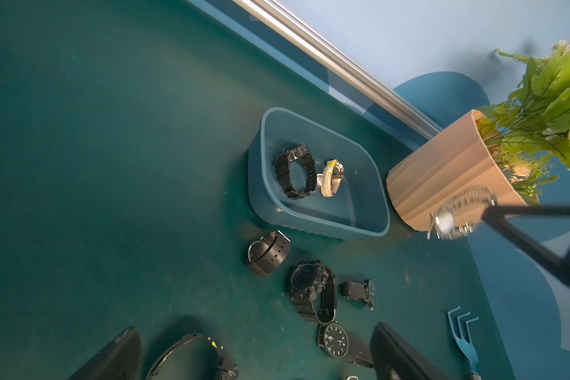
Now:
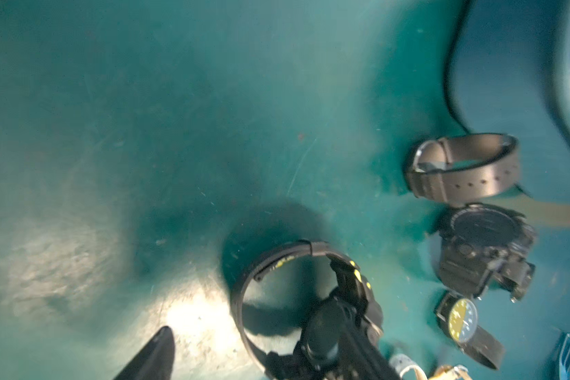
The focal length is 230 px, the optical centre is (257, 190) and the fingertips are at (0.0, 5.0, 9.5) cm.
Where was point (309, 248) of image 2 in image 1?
[181, 341]
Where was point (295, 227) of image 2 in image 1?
[181, 331]
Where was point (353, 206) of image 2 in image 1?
[219, 300]
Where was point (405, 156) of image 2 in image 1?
[244, 256]
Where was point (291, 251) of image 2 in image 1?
[171, 348]
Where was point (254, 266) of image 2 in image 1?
[152, 367]
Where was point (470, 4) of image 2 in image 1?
[246, 171]
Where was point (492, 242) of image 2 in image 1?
[308, 284]
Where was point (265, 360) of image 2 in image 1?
out of view
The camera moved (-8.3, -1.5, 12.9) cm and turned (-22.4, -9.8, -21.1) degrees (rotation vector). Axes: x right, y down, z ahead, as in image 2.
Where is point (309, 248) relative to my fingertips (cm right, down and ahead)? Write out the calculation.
In image 1: (181, 341)
Lens distortion: small
Corrected for the turn = (181, 341) rotated by (22.4, 9.8, 21.1) degrees = (204, 209)
Shift in x = 204 - 309 = -105 px
Pixels from centre = 204 - 257 = -53 px
Depth = (focal length * move right - pixels from centre * move ahead) / shift = (230 * (-8.3) - (-53) * 12.9) / (-105) = (-1909 - (-683.7)) / (-105) = -1225.3 / (-105) = 11.7 cm
Right of the camera ≈ 2.7 cm
Down from the camera ≈ 2.8 cm
Offset = (right, down, depth) - fingertips = (2.7, 2.8, 11.7) - (0.0, 5.0, 9.5) = (2.7, -2.2, 2.2) cm
Between the fingers? no
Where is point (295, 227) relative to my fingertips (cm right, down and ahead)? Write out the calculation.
In image 1: (181, 331)
Lens distortion: small
Corrected for the turn = (181, 331) rotated by (22.4, 9.8, 21.1) degrees = (206, 202)
Shift in x = 206 - 295 = -89 px
Pixels from centre = 206 - 257 = -51 px
Depth = (focal length * move right - pixels from centre * move ahead) / shift = (230 * (-8.3) - (-51) * 12.9) / (-89) = (-1909 - (-657.9)) / (-89) = -1251.1 / (-89) = 14.1 cm
Right of the camera ≈ 2.3 cm
Down from the camera ≈ 2.1 cm
Offset = (right, down, depth) - fingertips = (2.3, 2.1, 14.1) - (0.0, 5.0, 9.5) = (2.3, -2.9, 4.6) cm
Between the fingers? no
